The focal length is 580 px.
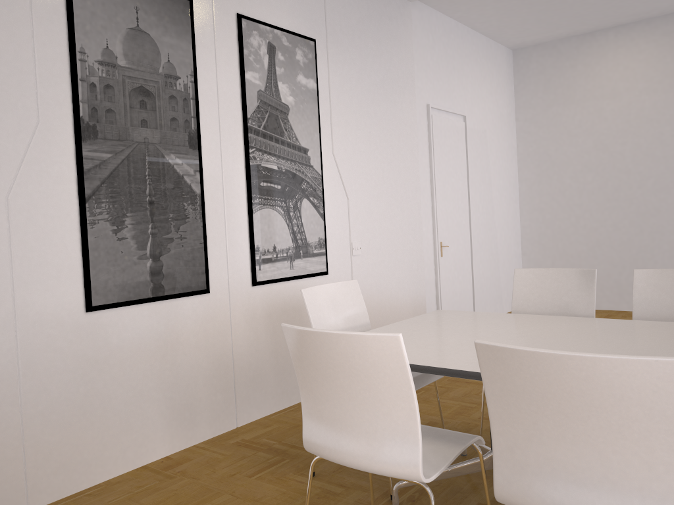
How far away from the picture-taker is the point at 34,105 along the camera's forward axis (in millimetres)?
2764

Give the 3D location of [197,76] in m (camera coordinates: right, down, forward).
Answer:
(-0.84, -0.99, 3.53)

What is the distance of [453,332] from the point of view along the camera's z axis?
8.89 feet

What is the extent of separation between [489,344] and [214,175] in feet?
8.20

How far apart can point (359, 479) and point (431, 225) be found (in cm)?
358

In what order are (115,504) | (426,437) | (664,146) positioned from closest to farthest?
(426,437) → (115,504) → (664,146)

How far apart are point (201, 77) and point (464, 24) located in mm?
4249

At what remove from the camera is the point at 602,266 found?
7.37 metres

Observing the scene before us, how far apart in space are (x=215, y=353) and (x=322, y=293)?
919 mm

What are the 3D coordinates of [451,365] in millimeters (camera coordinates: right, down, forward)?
(411, 450, 2101)

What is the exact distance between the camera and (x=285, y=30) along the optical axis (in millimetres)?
4139

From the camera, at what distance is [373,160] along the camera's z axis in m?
4.97

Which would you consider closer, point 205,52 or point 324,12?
point 205,52

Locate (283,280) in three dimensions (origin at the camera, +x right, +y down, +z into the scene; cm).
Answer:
(-37, 28, 405)

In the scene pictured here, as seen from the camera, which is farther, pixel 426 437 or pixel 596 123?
pixel 596 123

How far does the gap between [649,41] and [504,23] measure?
176cm

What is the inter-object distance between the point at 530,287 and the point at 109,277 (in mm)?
2381

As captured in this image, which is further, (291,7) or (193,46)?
(291,7)

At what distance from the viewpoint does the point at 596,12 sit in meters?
6.59

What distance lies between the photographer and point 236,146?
375 cm

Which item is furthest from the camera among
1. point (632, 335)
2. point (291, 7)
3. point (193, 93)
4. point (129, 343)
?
point (291, 7)

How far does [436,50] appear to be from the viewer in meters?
6.24

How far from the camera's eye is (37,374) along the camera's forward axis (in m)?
2.74
